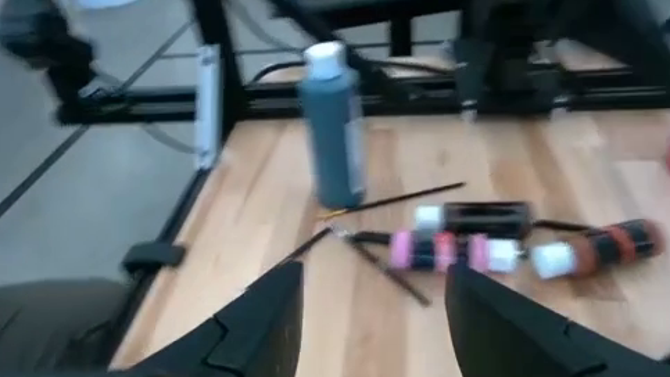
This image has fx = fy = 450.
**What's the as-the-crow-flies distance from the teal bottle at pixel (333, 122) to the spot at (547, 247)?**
I get 20.5 cm.

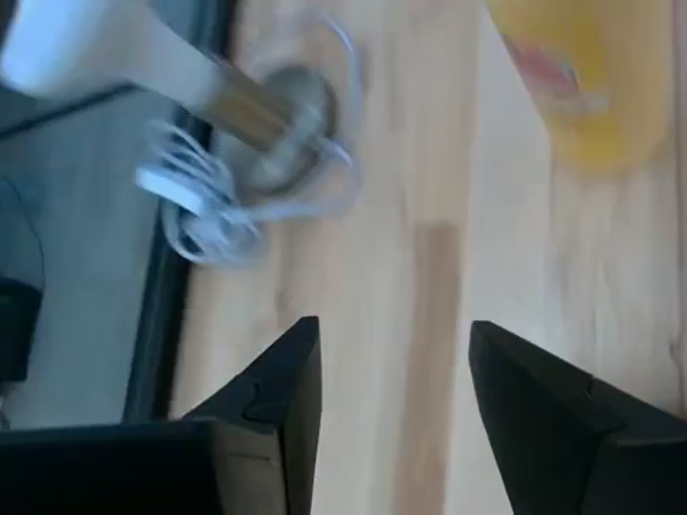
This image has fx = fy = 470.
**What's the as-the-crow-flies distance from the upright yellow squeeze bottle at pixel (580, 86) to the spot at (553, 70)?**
I get 1.2 cm.

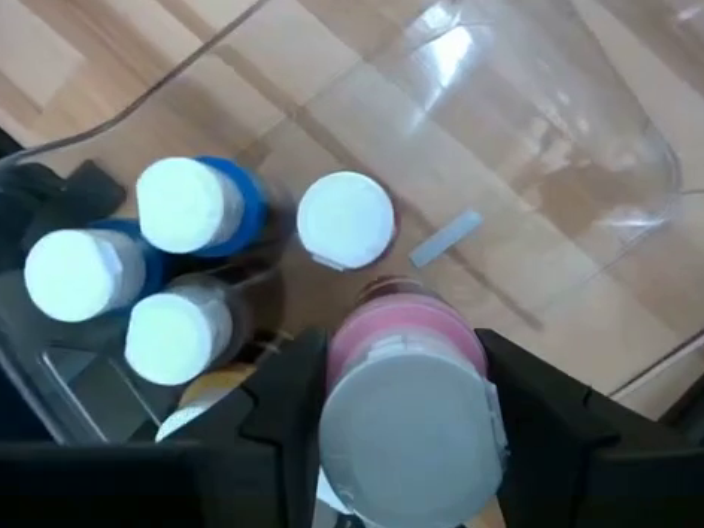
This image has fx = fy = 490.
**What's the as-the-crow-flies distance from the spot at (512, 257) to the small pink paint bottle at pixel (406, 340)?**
I get 17.0 cm.

